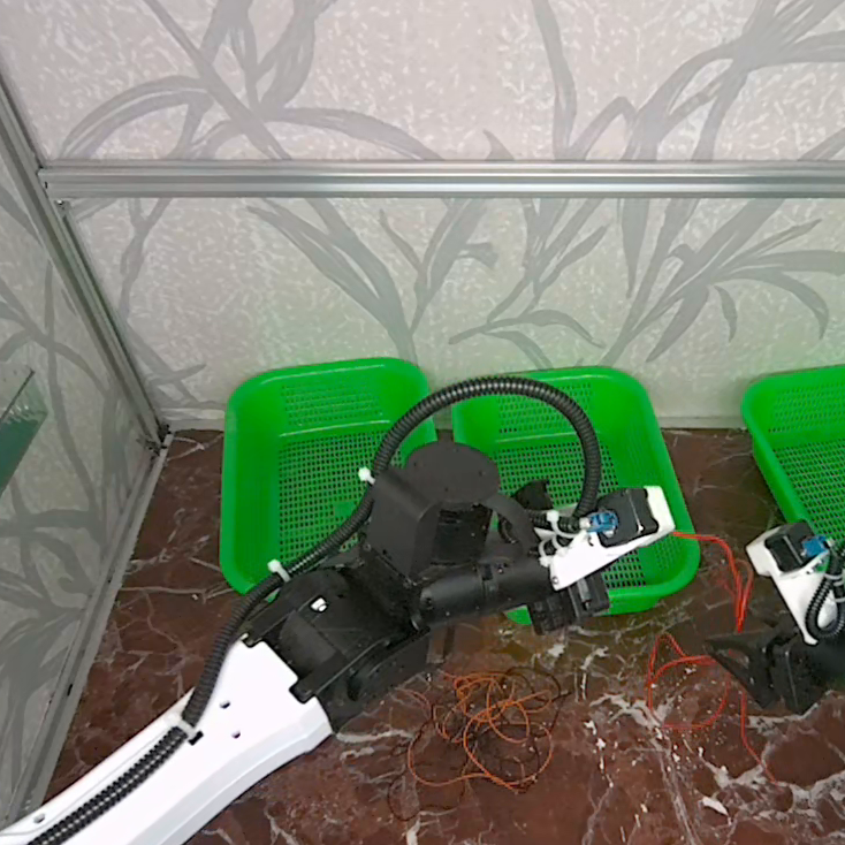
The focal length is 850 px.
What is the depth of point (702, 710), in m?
0.956
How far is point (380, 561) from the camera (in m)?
0.504
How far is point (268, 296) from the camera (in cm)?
111.3
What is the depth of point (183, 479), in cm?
117.7
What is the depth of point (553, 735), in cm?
91.6
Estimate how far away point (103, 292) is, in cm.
107.9
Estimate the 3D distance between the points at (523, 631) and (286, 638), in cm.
56.1
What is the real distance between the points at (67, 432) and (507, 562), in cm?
77.7
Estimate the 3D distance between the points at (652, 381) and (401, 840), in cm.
71.2
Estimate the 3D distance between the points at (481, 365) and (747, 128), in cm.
46.0
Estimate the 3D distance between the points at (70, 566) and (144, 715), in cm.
24.6
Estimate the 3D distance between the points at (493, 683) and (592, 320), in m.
0.502
